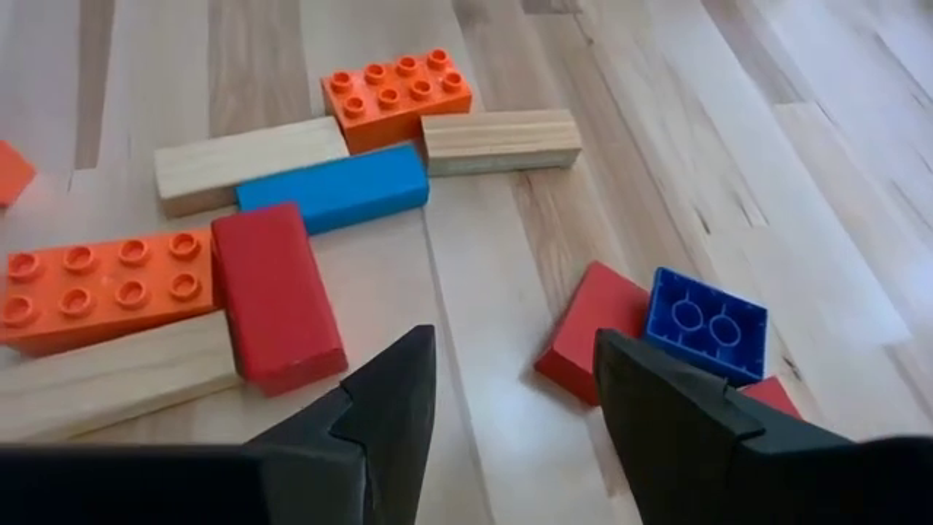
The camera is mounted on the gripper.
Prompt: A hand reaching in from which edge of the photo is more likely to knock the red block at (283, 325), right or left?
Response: left

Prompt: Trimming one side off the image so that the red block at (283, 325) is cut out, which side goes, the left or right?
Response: left

